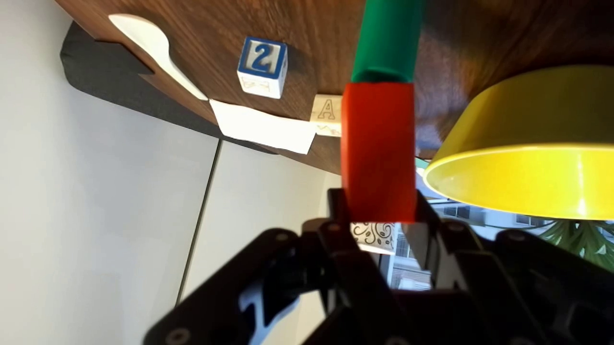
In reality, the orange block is 30mm wide.
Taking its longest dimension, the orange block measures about 59mm.
